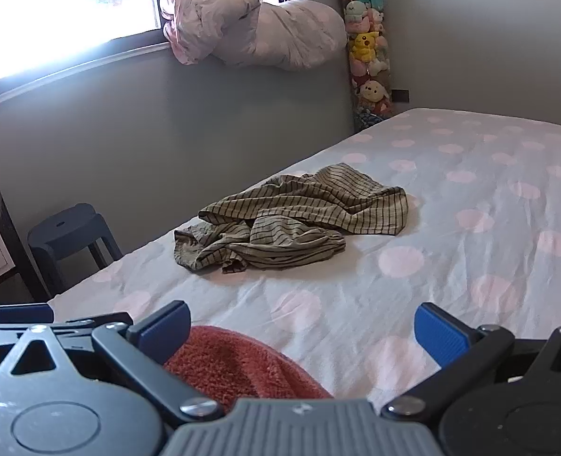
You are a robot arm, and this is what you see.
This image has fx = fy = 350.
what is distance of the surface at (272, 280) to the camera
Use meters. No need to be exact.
0.52
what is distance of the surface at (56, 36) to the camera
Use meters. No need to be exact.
1.14
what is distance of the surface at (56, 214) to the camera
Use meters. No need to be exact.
1.06
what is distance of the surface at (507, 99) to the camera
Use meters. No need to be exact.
1.61
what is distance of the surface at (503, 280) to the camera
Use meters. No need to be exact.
0.41
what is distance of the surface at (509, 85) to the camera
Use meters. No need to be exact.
1.57
